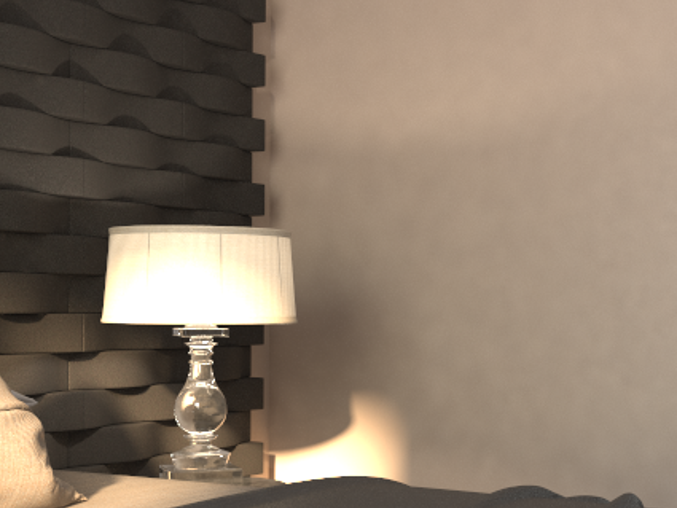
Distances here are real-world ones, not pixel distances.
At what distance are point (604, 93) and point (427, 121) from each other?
0.58 meters

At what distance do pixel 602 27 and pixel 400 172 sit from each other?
0.78 metres

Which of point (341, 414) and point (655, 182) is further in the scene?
point (341, 414)

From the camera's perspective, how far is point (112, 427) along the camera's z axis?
385 centimetres

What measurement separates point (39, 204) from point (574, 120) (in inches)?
59.0

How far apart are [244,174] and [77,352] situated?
0.88m

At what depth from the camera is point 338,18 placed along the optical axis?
4505mm

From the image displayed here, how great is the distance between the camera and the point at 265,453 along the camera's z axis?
4.58 m

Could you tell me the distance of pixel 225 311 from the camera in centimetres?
333

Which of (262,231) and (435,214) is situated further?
(435,214)

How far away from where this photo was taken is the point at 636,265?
12.9ft

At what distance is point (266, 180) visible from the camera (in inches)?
181

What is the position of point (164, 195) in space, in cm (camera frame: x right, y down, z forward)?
(-47, -16, 404)

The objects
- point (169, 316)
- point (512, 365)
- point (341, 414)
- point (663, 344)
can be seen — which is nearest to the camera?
point (169, 316)

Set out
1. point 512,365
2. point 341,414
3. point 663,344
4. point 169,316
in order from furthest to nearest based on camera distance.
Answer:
point 341,414
point 512,365
point 663,344
point 169,316

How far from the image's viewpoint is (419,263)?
4317 mm

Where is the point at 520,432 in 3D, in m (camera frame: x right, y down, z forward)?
(0.53, 0.53, 4.11)

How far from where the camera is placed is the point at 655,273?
153 inches

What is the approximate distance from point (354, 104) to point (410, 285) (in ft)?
1.98

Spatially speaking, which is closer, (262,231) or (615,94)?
(262,231)

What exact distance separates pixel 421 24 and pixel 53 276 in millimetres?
1387

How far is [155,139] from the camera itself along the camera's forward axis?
4.03m

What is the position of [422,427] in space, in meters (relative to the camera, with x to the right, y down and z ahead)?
(0.26, 0.53, 4.29)
